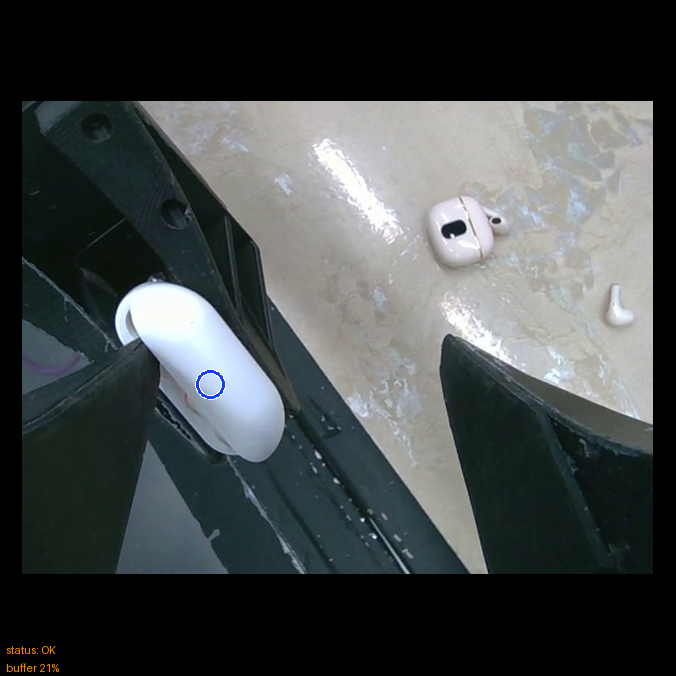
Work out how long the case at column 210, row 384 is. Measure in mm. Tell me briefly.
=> Best guess, 67 millimeters.
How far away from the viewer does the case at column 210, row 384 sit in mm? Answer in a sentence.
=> Its depth is about 141 millimeters.
